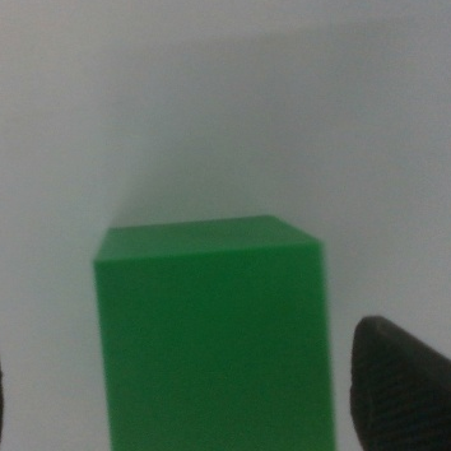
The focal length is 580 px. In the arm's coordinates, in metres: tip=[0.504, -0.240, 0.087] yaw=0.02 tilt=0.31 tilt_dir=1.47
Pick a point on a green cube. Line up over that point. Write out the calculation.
Green cube: at (209, 284)
Where the gripper would land: (182, 342)
Gap right in the picture ≈ 0.006 m
Gap up in the picture ≈ 0.013 m
Picture right, in the arm's axes = (cos(yaw), sin(yaw)) = (cos(0.02), sin(0.02)) = (1.000, 0.020)
Picture up, in the arm's axes = (-sin(yaw), cos(yaw)) = (-0.020, 1.000)
Move = gap right * picture right + gap up * picture up = 0.006 * (1.000, 0.020) + 0.013 * (-0.020, 1.000) = (0.006, 0.013) m
Target = tip + move = (0.504, -0.240) + (0.006, 0.013) = (0.510, -0.227) m
Distance to move = sqrt(0.006^2 + 0.013^2) = 0.014 m
Already lined up (within 0.02 m)? 0.014 < 0.02, so yes
